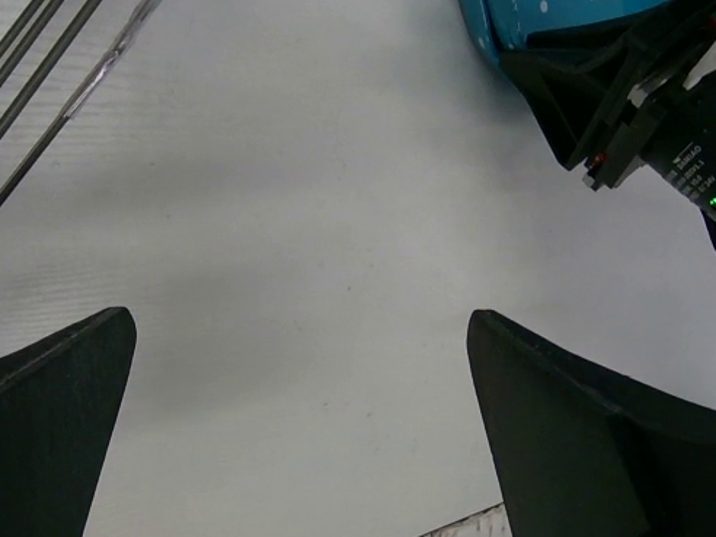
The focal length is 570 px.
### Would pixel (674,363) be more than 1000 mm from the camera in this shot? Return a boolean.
False

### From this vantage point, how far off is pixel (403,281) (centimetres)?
36.8 cm

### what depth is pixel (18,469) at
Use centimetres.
9.0 cm

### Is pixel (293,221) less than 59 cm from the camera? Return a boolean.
True

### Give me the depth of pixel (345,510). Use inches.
14.8 in

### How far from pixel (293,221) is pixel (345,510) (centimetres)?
19.6 cm

